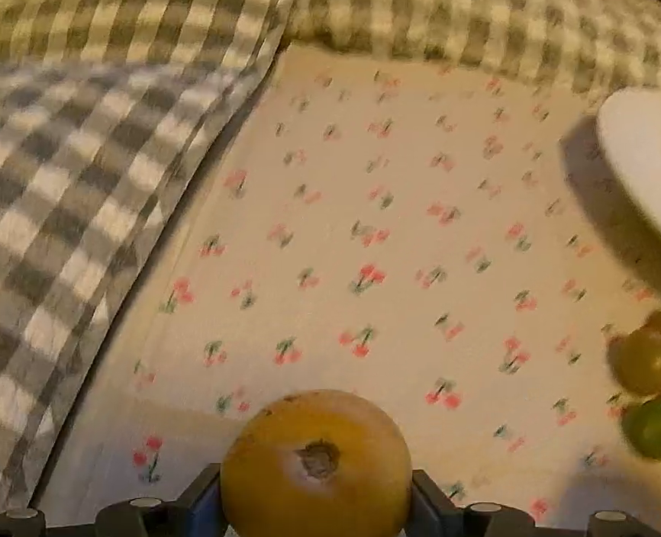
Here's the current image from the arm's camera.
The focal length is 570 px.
* **closer: the point at 488,336 or the point at 579,451:** point at 579,451
* **the point at 256,239 depth (from camera) (m):** 0.27
* **the point at 488,336 ↔ the point at 133,373 distance (m):** 0.15
* **the point at 419,377 z-depth (m):** 0.23
* **distant one of the point at 217,437, the point at 159,309:** point at 159,309
* **the point at 133,373 depth (m):** 0.22
* **the point at 419,377 → the point at 256,239 length (m):** 0.10
